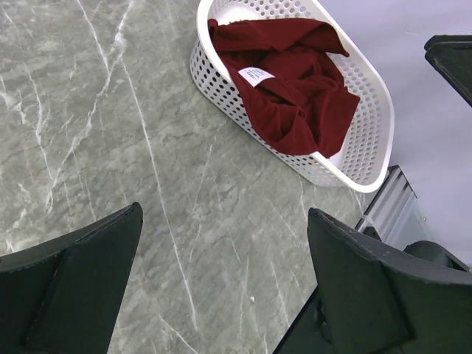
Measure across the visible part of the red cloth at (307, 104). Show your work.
Physical span ~ 21.9 cm
Edge pixels: (267, 20), (332, 155)
Span in pixels = sqrt((332 - 267)**2 + (155 - 20)**2) = 150 px
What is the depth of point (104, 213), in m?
0.299
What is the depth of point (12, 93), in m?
0.276
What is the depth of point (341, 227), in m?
0.112
